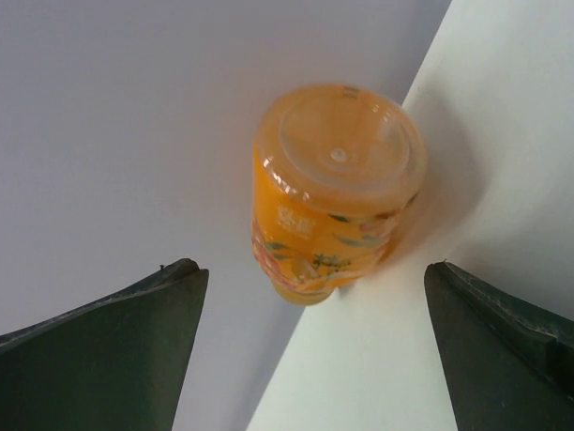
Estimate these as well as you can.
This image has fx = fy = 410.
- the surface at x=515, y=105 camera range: 127mm.
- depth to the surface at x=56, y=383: 70mm.
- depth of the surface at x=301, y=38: 176mm.
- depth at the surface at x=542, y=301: 111mm.
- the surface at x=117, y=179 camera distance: 202mm.
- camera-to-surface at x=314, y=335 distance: 255mm.
